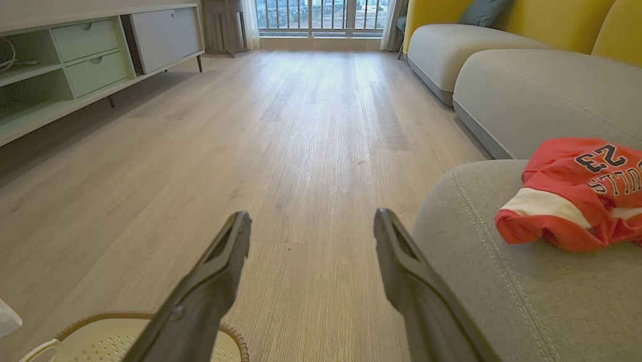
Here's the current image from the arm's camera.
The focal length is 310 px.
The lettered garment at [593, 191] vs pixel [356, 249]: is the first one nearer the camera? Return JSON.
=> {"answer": true}
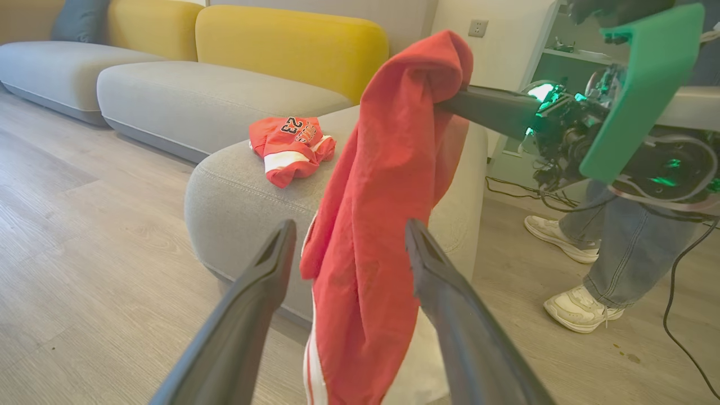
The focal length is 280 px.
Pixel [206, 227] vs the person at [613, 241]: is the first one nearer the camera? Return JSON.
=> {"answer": true}
